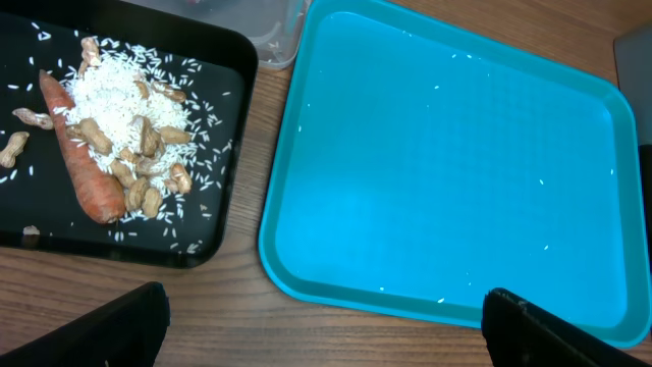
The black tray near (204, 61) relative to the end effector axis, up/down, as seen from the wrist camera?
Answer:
4.1 centimeters up
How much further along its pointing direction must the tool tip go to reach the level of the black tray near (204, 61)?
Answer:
24.0 centimeters
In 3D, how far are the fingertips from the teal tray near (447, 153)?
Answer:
28.1 centimeters
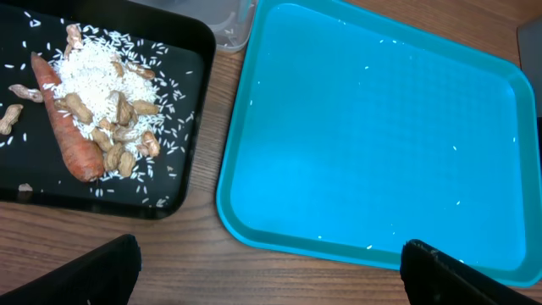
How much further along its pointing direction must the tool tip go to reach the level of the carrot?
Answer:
14.6 centimeters
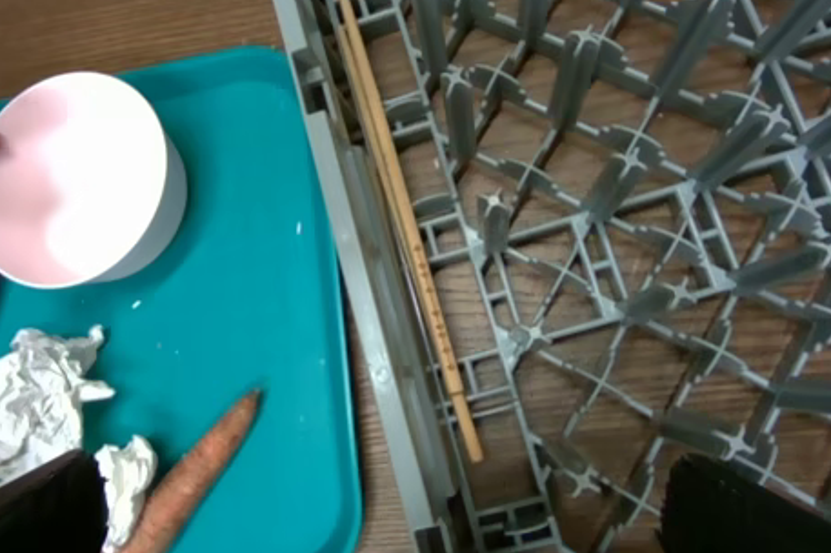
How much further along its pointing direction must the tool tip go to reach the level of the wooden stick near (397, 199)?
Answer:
21.3 centimeters
